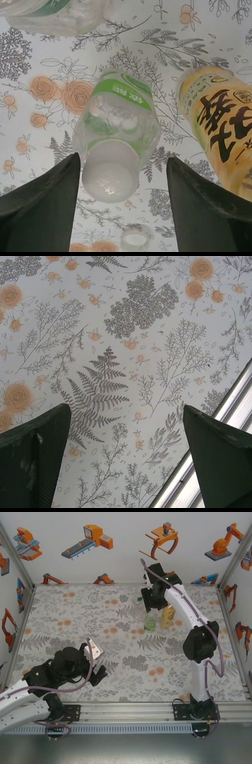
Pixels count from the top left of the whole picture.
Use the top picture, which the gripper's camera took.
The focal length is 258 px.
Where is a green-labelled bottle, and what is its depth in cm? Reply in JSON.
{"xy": [115, 122], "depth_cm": 16.0}
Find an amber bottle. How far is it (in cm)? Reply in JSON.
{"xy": [243, 141], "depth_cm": 13.8}
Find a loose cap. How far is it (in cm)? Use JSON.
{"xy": [136, 238], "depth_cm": 37.6}
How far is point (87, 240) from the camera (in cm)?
37.7
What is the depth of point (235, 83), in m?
0.202
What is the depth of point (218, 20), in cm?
25.6
